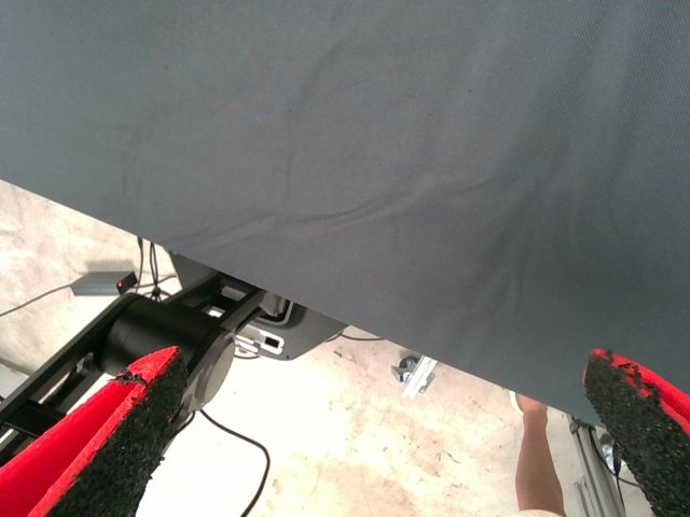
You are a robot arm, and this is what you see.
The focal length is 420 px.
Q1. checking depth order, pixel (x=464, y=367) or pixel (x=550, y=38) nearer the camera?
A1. From the camera's viewpoint, the closer of pixel (x=464, y=367) and pixel (x=550, y=38) is pixel (x=550, y=38).

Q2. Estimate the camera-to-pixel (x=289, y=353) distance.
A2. The camera is separated from pixel (x=289, y=353) by 116.3 centimeters.

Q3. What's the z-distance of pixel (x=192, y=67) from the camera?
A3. The range from the camera to pixel (x=192, y=67) is 25.9 centimeters.

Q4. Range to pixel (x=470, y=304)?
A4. Pixel (x=470, y=304) appears at a camera distance of 29.5 centimeters.

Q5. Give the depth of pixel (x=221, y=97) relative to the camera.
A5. The camera is separated from pixel (x=221, y=97) by 26.4 centimeters.

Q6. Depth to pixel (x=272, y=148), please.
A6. Pixel (x=272, y=148) is at a depth of 27.3 centimeters.

